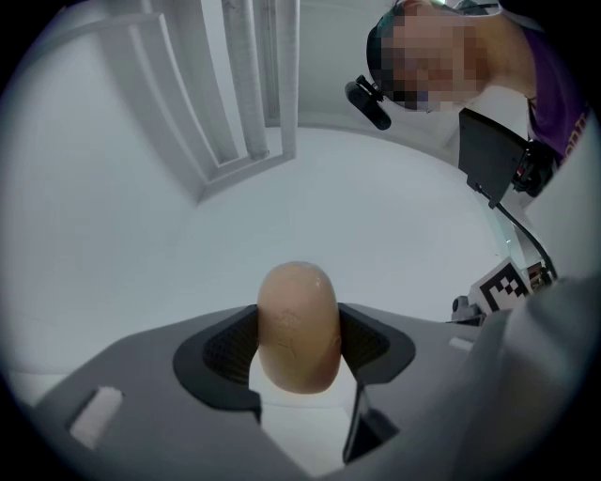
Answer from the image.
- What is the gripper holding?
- A smooth, light brown, egg-shaped object
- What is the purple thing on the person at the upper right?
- It is a shirt.
- Estimate the camera's range to the spot at (x=299, y=323). I need it in inches.
- 3.0 inches.
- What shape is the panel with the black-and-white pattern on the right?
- Square
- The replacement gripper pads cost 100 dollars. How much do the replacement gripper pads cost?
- 100 dollars
- Is the spot at pixel (x=241, y=181) less than 50 inches away from where the picture was taken? True or false?
- True.
- The spot at pixel (x=360, y=196) or the spot at pixel (x=417, y=151): which one is farther away from the camera?
- The spot at pixel (x=417, y=151).
- Distance of the spot at pixel (x=211, y=272) from camera < 11 inches? True or false?
- False.
